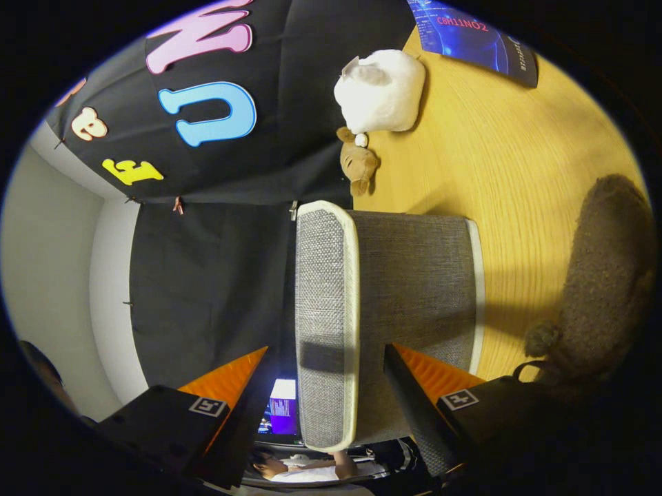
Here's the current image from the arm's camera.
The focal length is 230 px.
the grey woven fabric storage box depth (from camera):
172 mm.
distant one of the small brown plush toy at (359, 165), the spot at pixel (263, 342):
The spot at pixel (263, 342).
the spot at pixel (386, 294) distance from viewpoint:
169 mm.
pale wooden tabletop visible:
Yes.
